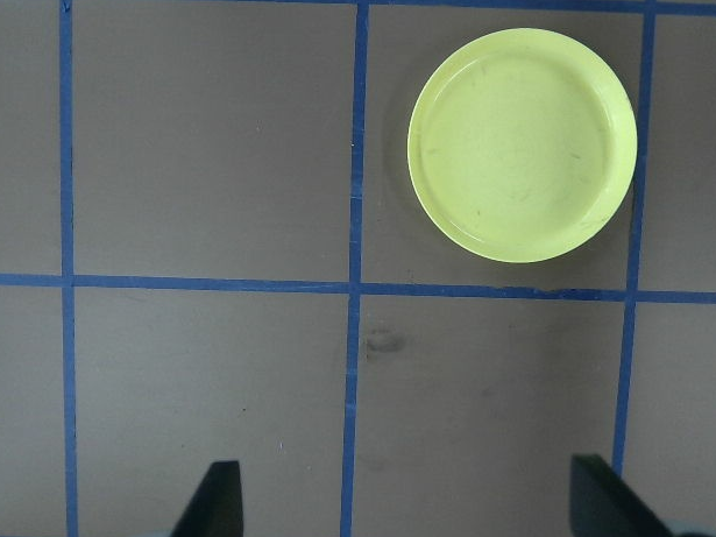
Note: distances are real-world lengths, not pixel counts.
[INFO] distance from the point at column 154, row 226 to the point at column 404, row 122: 23 cm.
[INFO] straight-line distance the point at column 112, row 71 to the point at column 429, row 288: 32 cm.
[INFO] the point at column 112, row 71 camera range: 44 cm.
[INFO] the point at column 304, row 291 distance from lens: 46 cm.
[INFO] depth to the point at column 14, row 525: 48 cm.
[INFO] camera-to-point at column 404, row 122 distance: 44 cm.
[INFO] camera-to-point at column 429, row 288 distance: 46 cm.
